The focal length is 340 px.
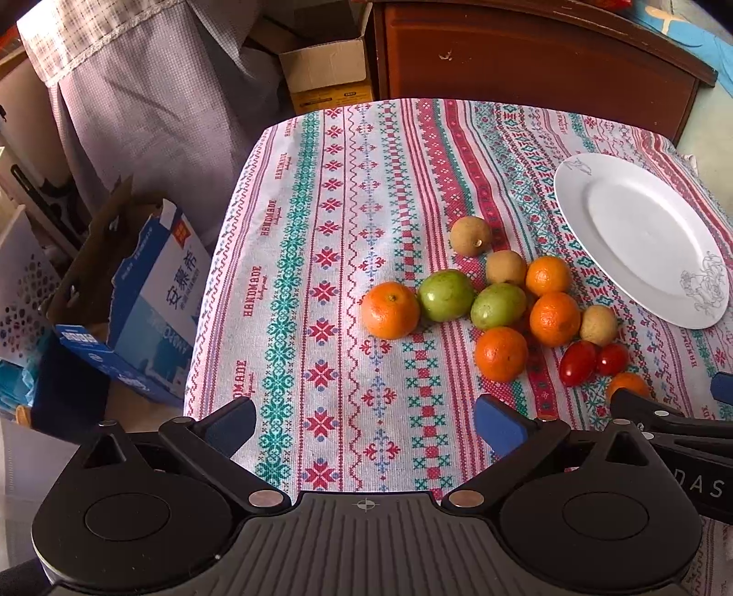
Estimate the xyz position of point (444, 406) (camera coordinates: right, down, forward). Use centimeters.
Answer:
(4.1, 4.9, 17.9)

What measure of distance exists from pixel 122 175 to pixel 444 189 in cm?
46.6

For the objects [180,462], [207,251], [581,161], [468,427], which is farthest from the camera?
[207,251]

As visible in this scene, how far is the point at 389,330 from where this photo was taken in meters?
0.188

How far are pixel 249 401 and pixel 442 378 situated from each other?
0.350ft

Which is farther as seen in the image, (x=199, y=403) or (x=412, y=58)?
(x=412, y=58)

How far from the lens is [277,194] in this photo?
10.93 inches

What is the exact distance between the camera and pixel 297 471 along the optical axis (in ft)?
0.536

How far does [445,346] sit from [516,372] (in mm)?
47

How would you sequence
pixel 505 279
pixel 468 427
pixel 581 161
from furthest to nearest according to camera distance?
1. pixel 581 161
2. pixel 505 279
3. pixel 468 427

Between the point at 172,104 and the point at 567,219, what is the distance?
1.616 feet

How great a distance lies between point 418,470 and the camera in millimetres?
161

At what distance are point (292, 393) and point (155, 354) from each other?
0.330 m

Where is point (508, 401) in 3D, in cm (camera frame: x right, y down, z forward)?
(7.8, 4.8, 17.6)

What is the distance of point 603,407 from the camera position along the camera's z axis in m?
0.166

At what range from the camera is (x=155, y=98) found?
0.329 metres

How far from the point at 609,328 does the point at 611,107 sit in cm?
35.2

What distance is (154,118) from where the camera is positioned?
35.1 cm

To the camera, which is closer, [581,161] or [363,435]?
[363,435]

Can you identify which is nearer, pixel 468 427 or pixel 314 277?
pixel 468 427

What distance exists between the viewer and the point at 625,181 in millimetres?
260

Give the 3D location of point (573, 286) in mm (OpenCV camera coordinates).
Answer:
(145, -21, 210)

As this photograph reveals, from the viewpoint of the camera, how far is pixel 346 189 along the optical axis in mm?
278
